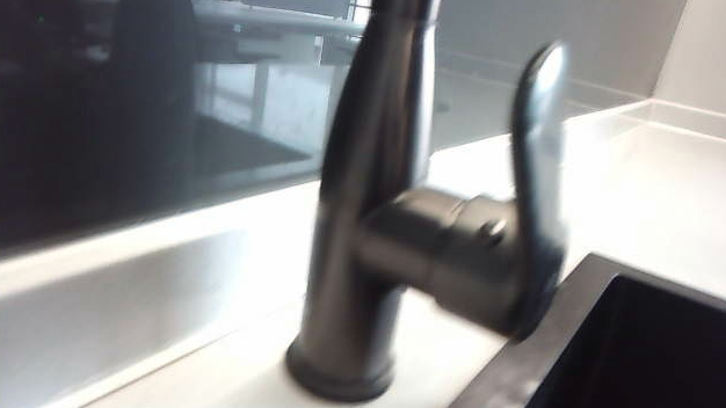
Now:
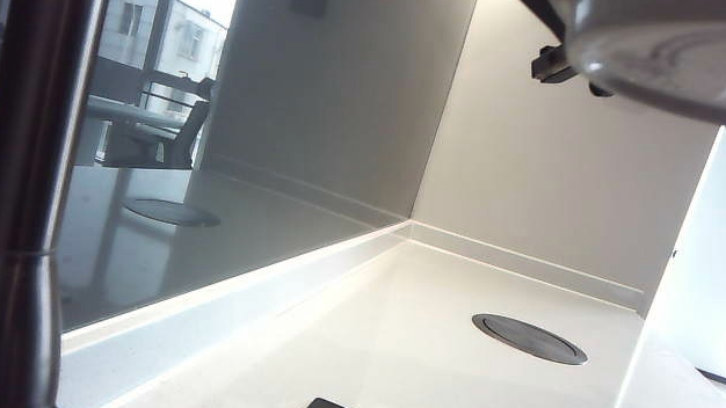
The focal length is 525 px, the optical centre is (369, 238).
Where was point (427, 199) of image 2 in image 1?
[674, 75]
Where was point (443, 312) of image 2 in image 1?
[707, 193]
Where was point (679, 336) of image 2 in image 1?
out of view
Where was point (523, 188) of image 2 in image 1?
out of view
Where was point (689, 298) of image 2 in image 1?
out of view
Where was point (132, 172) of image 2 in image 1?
hidden
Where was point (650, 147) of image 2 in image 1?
out of view
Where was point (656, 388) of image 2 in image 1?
out of view
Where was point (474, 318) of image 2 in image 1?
out of view
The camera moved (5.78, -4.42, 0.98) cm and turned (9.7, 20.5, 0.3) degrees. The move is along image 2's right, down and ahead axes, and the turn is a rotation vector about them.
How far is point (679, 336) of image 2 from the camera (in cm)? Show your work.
Same point in image 1: out of view, so can't triangulate
Estimated depth ≈ 342.4 cm
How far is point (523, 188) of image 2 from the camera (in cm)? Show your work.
Same point in image 1: out of view, so can't triangulate
Estimated depth ≈ 125.3 cm
